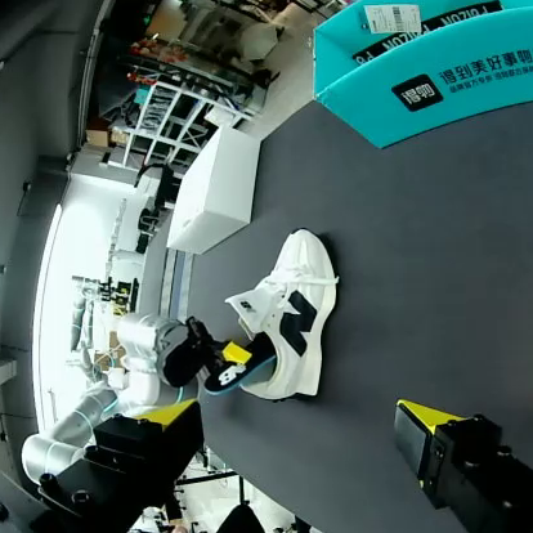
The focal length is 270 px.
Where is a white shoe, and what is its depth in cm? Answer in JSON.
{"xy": [290, 305], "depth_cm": 40.9}
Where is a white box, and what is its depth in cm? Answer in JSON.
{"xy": [213, 207], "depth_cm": 62.1}
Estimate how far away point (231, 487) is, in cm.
220.8
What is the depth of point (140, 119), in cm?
261.5
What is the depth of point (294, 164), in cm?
58.1
